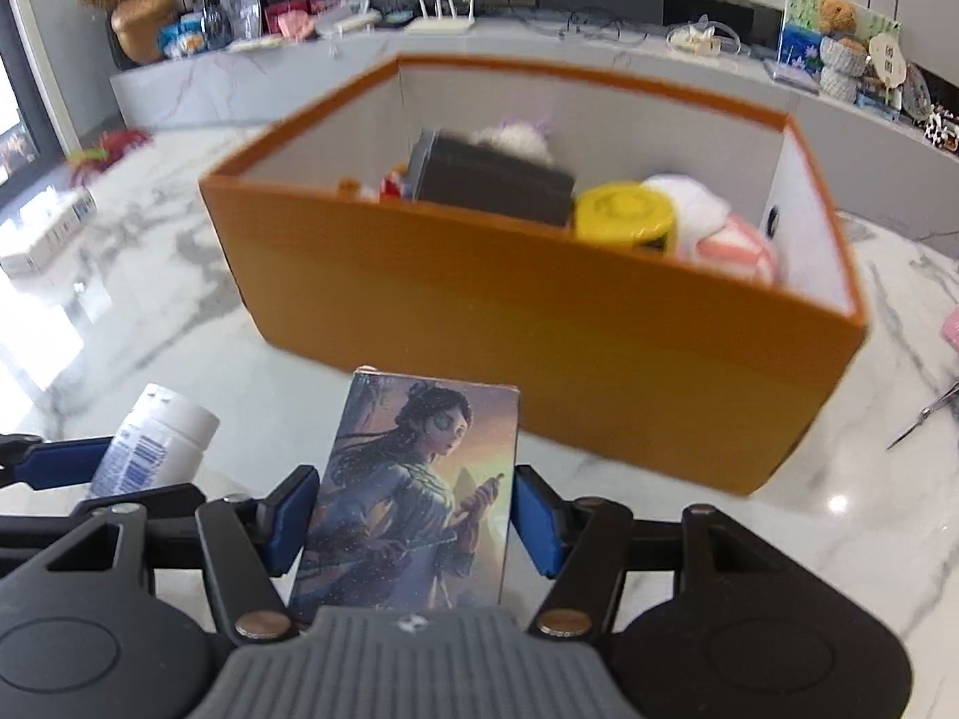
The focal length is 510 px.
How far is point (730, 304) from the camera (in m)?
0.14
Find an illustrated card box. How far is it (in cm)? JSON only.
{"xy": [418, 482], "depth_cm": 11.7}
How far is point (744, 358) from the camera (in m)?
0.15
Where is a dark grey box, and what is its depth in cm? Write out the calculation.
Position in the image: (493, 181)
Opposite edges: (408, 162), (573, 193)
Span in the image = √((573 - 408)² + (193 - 162)²) = 168 px
Physical span ≈ 7.6 cm
Distance = focal length × physical span / span in the image = 510 × 7.6 / 168 = 23.1 cm
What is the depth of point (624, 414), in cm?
20.5
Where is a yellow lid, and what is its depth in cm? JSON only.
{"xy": [626, 212], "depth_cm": 21.5}
